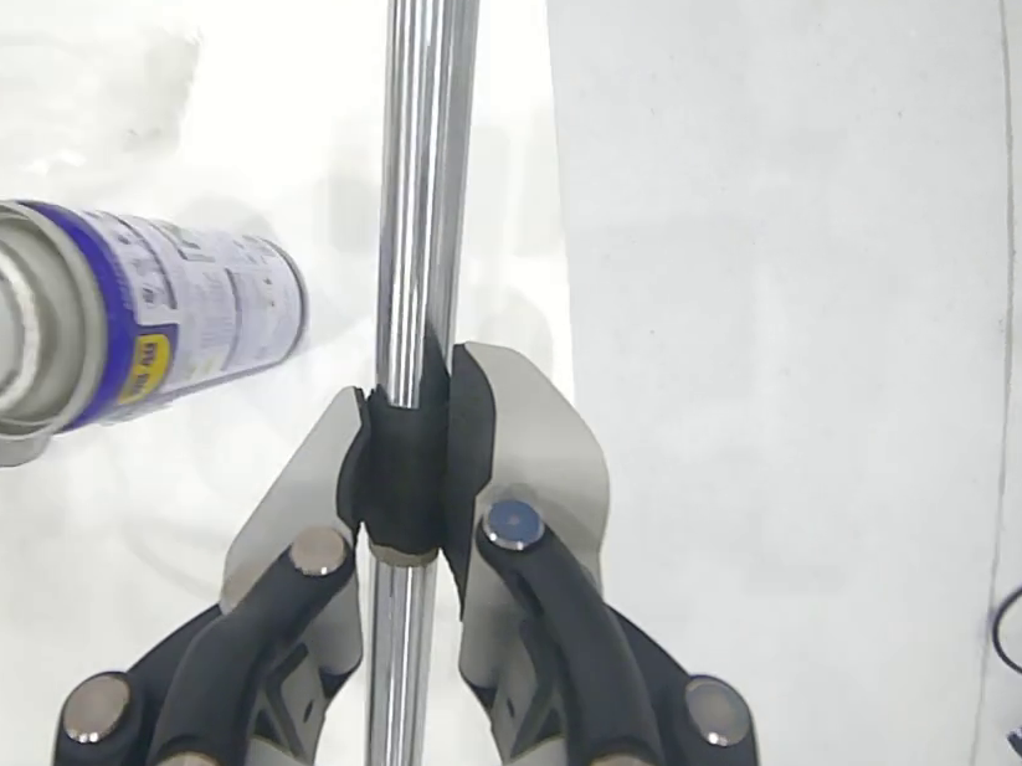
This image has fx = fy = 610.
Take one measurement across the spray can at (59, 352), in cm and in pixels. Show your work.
Real size ≈ 4.1 cm
Edges: (47, 435), (82, 210)
Apparent size = √((82 − 47)² + (435 − 210)²) = 228 px
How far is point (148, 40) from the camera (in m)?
0.19
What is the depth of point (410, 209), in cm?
10.8
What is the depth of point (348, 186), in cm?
18.4
